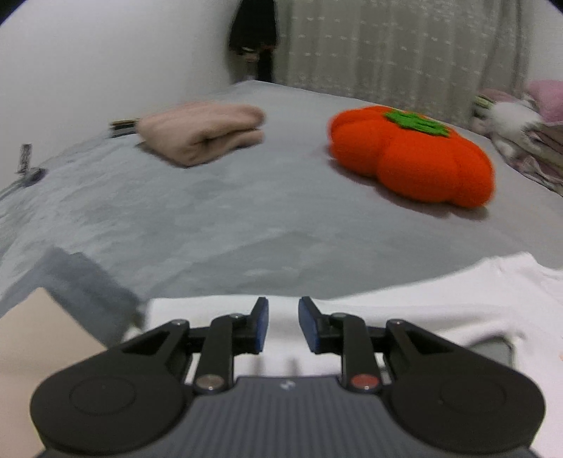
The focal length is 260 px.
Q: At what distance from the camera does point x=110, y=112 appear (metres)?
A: 1.157 metres
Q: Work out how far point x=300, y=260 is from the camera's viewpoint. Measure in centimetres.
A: 28.9 centimetres
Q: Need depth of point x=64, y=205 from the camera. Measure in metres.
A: 0.356 metres
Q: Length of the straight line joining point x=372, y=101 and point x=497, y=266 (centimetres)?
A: 217.1 centimetres
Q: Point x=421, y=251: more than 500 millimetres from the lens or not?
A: no
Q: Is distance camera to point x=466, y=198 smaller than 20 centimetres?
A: no
